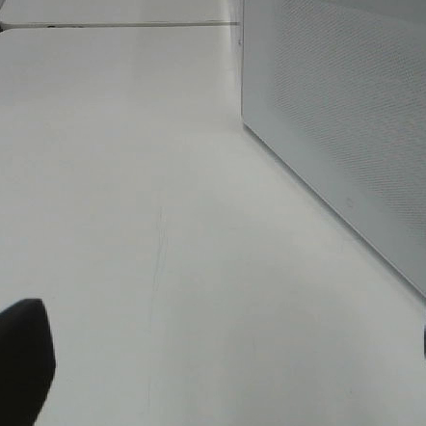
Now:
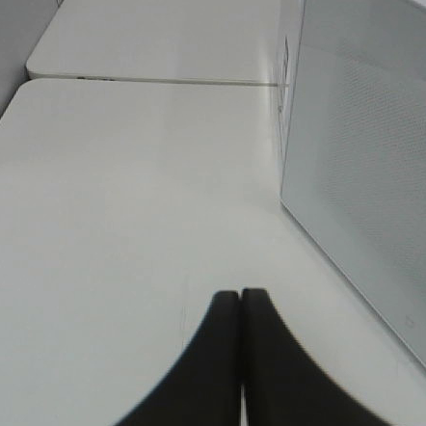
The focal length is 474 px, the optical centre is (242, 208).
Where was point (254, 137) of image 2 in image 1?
[217, 69]
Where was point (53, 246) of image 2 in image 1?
[38, 169]
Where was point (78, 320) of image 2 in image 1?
[66, 226]
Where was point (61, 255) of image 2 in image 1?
[46, 177]
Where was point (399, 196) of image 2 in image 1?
[332, 89]
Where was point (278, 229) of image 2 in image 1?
[240, 145]
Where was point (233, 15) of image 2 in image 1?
out of view
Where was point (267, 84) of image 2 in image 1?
[228, 23]
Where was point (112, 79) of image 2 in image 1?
[80, 26]
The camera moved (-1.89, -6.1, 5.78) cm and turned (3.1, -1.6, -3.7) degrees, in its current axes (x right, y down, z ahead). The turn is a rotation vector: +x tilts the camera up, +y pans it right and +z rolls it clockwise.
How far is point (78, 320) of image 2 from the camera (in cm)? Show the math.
In image 1: (66, 226)
Lens distortion: small
Without the rotation = (66, 226) rotated by (-3.1, 1.6, 3.7) degrees = (79, 241)
Shift in y = 241 - 320 = -79 px
Pixels from centre = 241 - 208 = 33 px
Depth = (focal length * move down - pixels from centre * move ahead) / shift = (474 * (-6.1) - 33 * 5.78) / (-79) = (-2891.4 - 190.74) / (-79) = -3082.14 / (-79) = 39.0 cm
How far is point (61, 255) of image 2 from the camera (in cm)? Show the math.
In image 1: (46, 177)
Lens distortion: small
Without the rotation = (46, 177) rotated by (-3.1, 1.6, 3.7) degrees = (63, 191)
Shift in y = 191 - 255 = -64 px
Pixels from centre = 191 - 208 = -17 px
Depth = (focal length * move down - pixels from centre * move ahead) / shift = (474 * (-6.1) - (-17) * 5.78) / (-64) = (-2891.4 - (-98.26)) / (-64) = -2793.14 / (-64) = 43.6 cm
